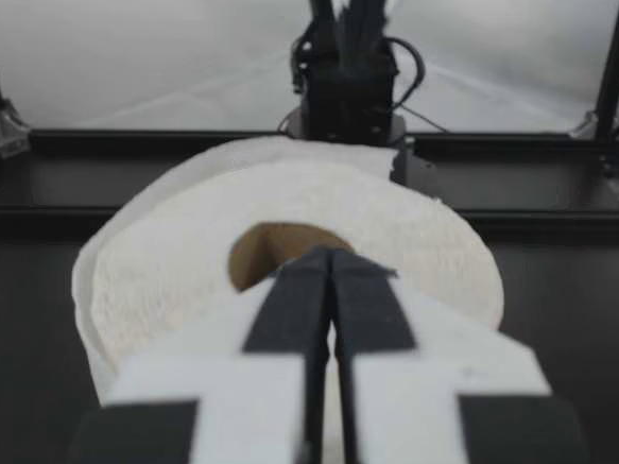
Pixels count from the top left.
Operator: For this photo, is the spot at <243, 194> or the spot at <120, 46> closer to the camera? Reply in plain English.
Robot: Of the spot at <120, 46> and the spot at <243, 194>, the one nearer the lens is the spot at <243, 194>.
Operator: Straight-line distance, the spot at <340, 194> to the spot at <41, 328>? Reply in plain English.
Robot: The spot at <340, 194> and the spot at <41, 328> sit about 39.7 cm from each other.
Operator: Can you tell how far the spot at <362, 206> is from the camera? Reply in plain English.
Robot: By my estimate, the spot at <362, 206> is 26.2 cm from the camera.
Operator: How far is the spot at <451, 24> from me, looking through this camera? Reply in plain English.
Robot: The spot at <451, 24> lies at roughly 79.8 cm from the camera.
Operator: The spot at <41, 328>: less than 100 cm from camera?
Robot: Yes.
Operator: What's the distance from my viewpoint to the spot at <44, 158>? Reply in plain English.
Robot: The spot at <44, 158> appears at a camera distance of 80.6 cm.
Operator: Estimate the distance from the camera to the spot at <340, 194>. Reply in plain English.
Robot: From the viewpoint of this photo, the spot at <340, 194> is 26.9 cm away.
